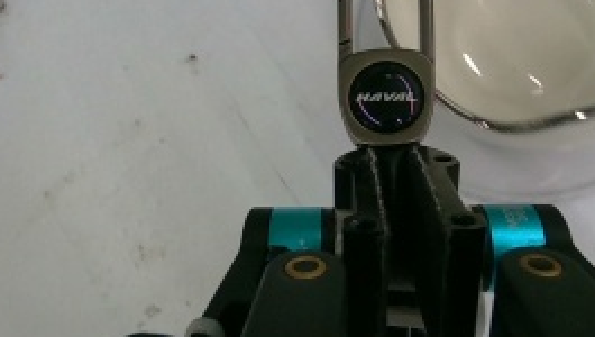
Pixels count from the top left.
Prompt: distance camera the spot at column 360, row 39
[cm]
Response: 25.8 cm

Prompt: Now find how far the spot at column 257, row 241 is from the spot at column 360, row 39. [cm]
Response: 19.2 cm

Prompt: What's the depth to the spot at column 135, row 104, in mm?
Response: 296 mm

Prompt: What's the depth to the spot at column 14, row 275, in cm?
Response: 29.6 cm

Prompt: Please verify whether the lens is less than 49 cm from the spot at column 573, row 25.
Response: yes

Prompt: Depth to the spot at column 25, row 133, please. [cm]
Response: 31.3 cm

